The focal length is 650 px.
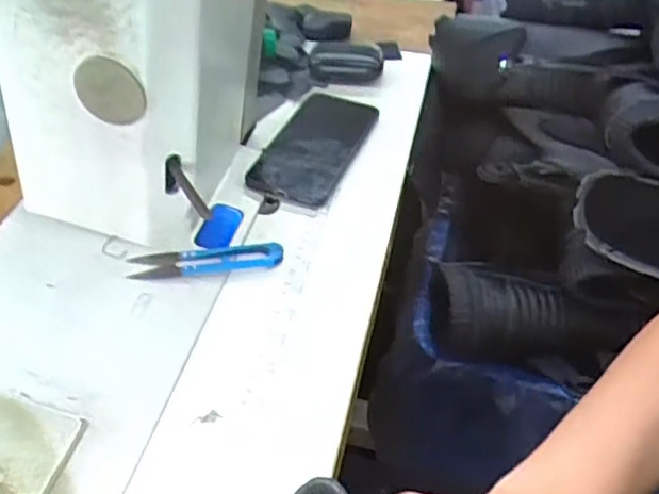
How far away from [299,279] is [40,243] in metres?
0.20

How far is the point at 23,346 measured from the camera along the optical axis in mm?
435

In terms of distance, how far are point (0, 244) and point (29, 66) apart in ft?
0.46

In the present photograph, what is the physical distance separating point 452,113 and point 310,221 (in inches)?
11.56

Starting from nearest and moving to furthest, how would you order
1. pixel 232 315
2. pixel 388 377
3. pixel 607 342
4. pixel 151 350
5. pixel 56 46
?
pixel 56 46 → pixel 151 350 → pixel 232 315 → pixel 607 342 → pixel 388 377

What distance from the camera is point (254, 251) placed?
1.721ft

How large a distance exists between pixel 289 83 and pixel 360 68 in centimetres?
10.2

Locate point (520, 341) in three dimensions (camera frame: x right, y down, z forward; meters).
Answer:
(0.180, 0.089, 0.616)

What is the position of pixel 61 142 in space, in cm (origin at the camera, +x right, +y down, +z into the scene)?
(-18.6, -7.3, 45.3)

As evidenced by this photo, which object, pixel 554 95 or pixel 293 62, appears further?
pixel 293 62

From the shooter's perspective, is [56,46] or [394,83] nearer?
[56,46]

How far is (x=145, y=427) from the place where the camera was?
0.42m

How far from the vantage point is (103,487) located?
384 mm

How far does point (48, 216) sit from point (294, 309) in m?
0.20

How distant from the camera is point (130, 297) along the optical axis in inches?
18.90

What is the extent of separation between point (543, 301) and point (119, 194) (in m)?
0.40

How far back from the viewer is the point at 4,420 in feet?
1.27

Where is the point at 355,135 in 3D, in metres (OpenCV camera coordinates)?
(0.027, -0.117, 0.684)

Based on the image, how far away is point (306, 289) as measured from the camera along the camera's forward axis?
0.51 meters

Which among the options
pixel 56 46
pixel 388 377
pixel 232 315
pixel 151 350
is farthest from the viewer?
pixel 388 377

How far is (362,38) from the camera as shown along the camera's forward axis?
1.06 m

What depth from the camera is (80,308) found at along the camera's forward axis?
466 millimetres

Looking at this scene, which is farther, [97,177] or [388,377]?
[388,377]
